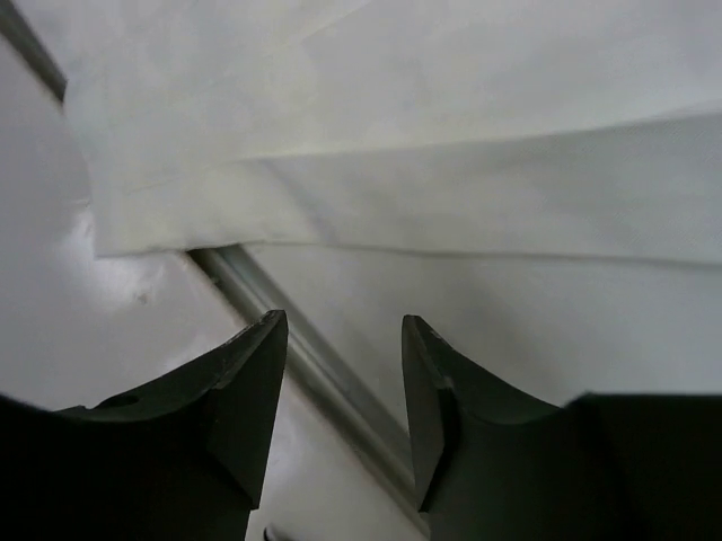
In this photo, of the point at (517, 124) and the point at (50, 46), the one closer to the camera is the point at (517, 124).
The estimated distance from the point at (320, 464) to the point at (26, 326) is 27.2 centimeters.
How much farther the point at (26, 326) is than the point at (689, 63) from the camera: 20.1 centimeters.
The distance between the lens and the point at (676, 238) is 15.9 centimeters.
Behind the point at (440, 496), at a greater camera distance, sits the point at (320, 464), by 16.5 centimeters.
